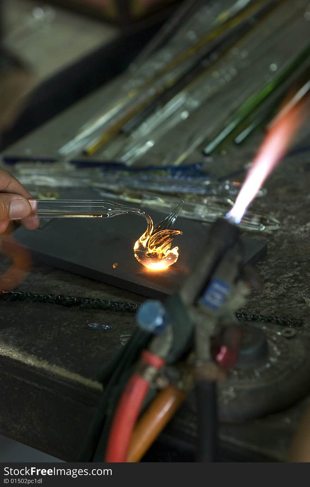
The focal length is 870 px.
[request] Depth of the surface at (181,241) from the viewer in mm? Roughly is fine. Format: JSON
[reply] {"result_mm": 779}
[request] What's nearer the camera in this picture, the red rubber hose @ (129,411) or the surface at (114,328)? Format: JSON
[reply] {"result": "red rubber hose @ (129,411)"}
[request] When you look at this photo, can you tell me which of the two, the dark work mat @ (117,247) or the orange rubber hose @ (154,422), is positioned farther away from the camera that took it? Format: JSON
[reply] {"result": "dark work mat"}
